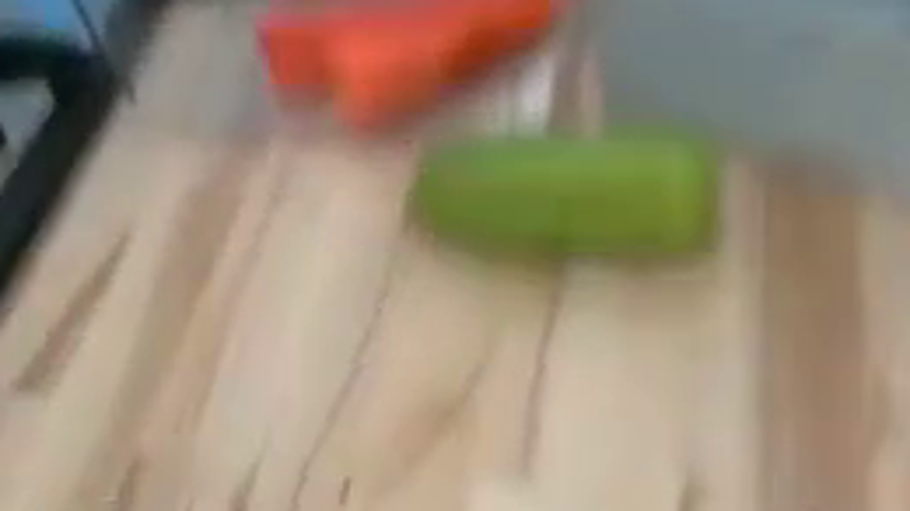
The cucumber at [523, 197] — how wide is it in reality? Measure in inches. 2
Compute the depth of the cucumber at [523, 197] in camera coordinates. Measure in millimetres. 441
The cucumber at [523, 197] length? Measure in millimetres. 119
